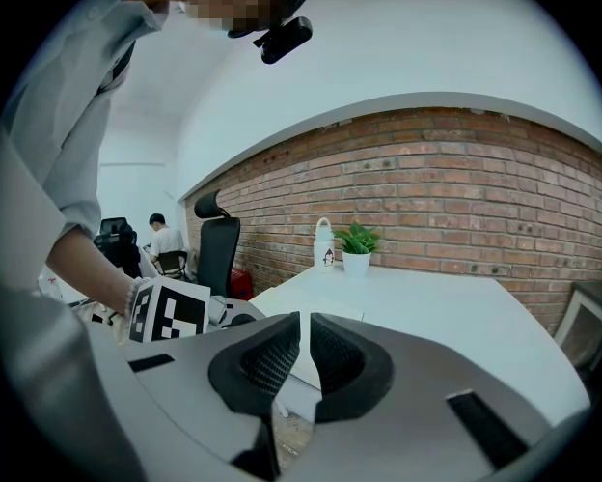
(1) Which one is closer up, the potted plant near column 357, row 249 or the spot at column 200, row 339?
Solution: The spot at column 200, row 339.
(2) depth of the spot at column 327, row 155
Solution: 684 mm.
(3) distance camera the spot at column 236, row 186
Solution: 1185 mm.
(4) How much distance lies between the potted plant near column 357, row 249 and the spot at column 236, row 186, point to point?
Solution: 1146 mm.
